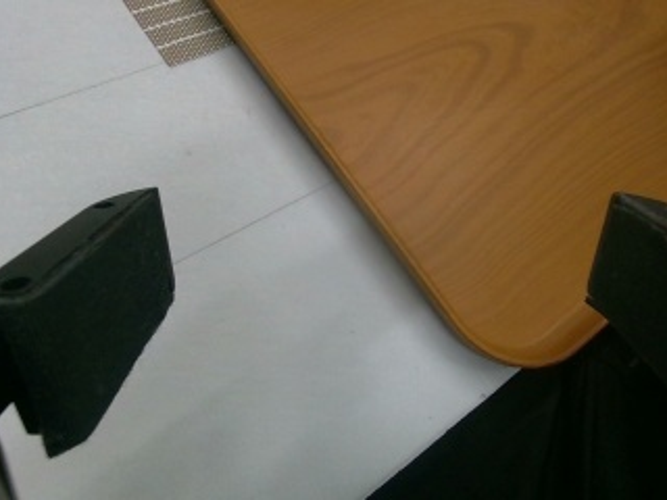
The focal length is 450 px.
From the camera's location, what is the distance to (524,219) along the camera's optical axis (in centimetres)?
19.8

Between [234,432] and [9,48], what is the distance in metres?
0.191

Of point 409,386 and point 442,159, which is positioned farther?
point 442,159

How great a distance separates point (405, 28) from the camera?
0.773 feet

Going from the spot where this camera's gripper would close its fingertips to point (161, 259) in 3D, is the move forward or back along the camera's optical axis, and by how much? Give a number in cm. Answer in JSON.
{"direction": "back", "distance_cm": 1.9}

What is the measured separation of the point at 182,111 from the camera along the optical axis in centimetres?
20.2

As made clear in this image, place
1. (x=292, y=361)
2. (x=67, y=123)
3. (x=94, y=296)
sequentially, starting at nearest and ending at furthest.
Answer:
1. (x=94, y=296)
2. (x=292, y=361)
3. (x=67, y=123)

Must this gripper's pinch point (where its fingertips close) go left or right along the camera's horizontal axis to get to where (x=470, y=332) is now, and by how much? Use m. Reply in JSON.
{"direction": "right", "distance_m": 0.044}

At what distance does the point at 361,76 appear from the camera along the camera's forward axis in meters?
0.219

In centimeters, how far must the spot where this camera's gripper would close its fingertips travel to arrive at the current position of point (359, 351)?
7.5

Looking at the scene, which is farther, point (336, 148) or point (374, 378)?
point (336, 148)

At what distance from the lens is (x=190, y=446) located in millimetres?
149

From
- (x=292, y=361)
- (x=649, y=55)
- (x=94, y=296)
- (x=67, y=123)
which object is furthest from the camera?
(x=649, y=55)

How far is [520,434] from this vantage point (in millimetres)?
162

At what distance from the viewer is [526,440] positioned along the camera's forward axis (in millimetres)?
162

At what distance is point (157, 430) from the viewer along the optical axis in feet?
0.490

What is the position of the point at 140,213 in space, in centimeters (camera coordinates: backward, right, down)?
(-8.1, -3.4, -0.6)

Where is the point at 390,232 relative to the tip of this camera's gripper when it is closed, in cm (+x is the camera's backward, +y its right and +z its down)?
(-7.4, 1.4, -0.3)

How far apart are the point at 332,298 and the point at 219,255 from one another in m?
0.047

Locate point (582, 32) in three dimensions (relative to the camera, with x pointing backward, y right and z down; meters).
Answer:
(-0.255, 0.144, -0.126)

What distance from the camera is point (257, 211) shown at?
0.614ft

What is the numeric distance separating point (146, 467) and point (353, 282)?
94mm

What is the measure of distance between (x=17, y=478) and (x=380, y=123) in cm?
18.6

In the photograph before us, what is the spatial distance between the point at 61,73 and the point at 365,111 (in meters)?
0.135

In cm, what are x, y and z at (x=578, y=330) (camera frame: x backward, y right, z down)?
(-17.6, 9.8, 3.2)

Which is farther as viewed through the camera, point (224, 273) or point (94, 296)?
point (224, 273)

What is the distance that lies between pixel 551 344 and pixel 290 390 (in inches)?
4.03
